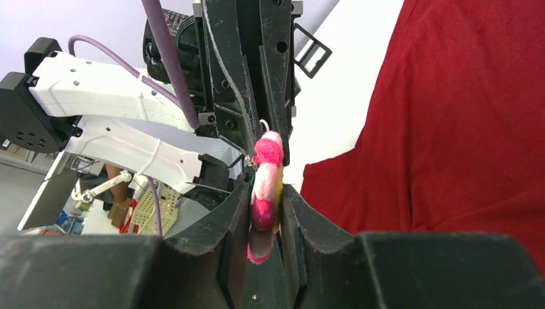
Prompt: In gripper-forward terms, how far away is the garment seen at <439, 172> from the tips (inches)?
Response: Around 3.7 in.

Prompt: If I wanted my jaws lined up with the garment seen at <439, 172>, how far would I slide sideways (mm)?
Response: Right 186 mm.

